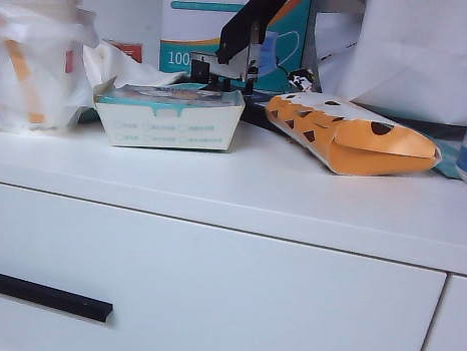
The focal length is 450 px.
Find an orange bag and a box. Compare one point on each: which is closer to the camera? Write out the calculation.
Orange bag: pixel (344, 134), depth ≈ 32.9 cm
Box: pixel (170, 113), depth ≈ 37.4 cm
Depths: 32.9 < 37.4
Closer: orange bag
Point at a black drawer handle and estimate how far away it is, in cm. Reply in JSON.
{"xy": [35, 294], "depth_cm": 38.4}
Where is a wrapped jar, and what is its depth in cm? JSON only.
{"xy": [29, 54], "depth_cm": 38.9}
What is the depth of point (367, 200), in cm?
31.4
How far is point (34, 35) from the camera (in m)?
0.384
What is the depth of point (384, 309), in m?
0.291
